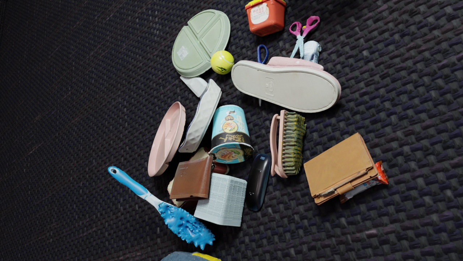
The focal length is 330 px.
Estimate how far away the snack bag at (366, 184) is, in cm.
63.2
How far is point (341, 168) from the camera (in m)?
0.635
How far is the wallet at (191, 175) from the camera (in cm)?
80.6
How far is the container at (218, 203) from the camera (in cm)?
79.8
